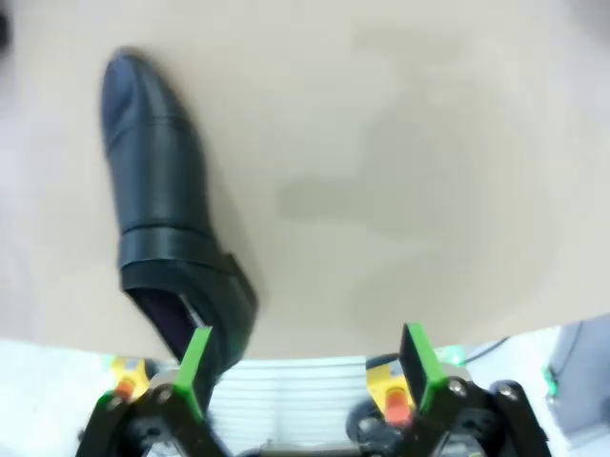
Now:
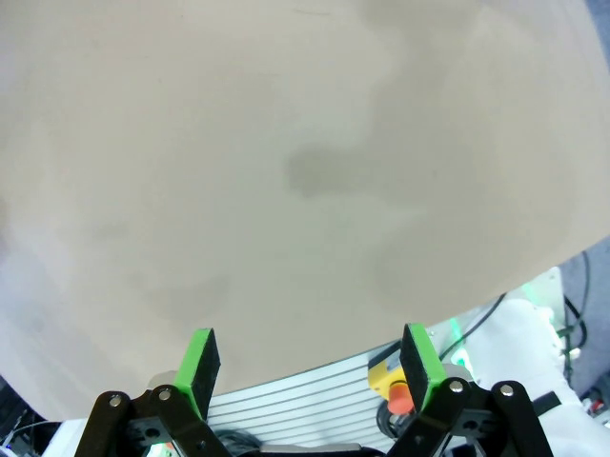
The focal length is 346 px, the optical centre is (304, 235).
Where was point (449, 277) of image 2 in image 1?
[520, 301]
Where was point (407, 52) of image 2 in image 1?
[579, 97]
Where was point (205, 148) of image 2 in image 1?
[376, 84]
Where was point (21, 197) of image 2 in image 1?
[75, 49]
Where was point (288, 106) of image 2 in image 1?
[477, 88]
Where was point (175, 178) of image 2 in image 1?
[322, 101]
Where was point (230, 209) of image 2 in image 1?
[368, 161]
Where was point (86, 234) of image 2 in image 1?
hidden
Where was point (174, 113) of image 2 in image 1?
[358, 33]
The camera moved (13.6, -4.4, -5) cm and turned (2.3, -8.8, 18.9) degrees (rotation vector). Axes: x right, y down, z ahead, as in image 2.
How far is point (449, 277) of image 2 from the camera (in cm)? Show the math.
Match in image 1: (520, 301)
Lens distortion: too large to triangulate
Estimated depth: about 31.2 cm
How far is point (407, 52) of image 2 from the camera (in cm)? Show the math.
Match in image 1: (579, 97)
Lens distortion: too large to triangulate
Estimated depth: about 23.3 cm
